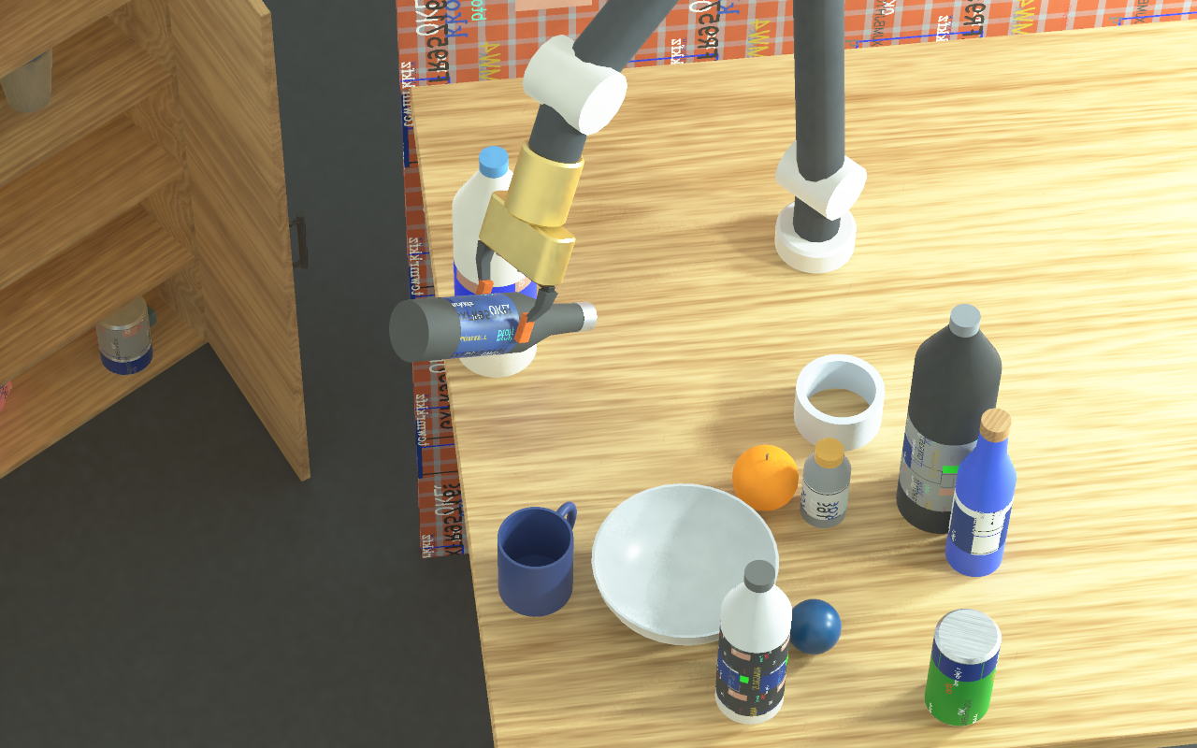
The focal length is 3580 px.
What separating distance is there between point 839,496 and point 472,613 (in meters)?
1.20

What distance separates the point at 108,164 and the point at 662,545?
1.38 meters

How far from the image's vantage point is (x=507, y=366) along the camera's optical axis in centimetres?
385.2

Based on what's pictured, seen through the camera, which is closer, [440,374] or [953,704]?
[953,704]

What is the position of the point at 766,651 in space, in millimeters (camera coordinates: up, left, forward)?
(-271, -164, 3495)

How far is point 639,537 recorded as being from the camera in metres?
3.71

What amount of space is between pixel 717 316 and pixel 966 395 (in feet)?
1.44

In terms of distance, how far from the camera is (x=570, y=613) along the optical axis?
3.68 m

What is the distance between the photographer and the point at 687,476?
3786 millimetres

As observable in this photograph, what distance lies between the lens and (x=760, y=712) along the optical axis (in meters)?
3.58

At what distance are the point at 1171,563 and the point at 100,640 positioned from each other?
65.09 inches

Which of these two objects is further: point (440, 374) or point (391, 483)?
point (391, 483)

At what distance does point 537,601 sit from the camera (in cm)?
365.2

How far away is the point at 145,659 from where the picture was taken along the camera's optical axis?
187.53 inches

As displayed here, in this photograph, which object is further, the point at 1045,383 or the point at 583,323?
the point at 1045,383

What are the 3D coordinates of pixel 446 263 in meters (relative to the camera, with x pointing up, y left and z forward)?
(0.123, 0.168, 3.961)

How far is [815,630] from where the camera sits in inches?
142.08
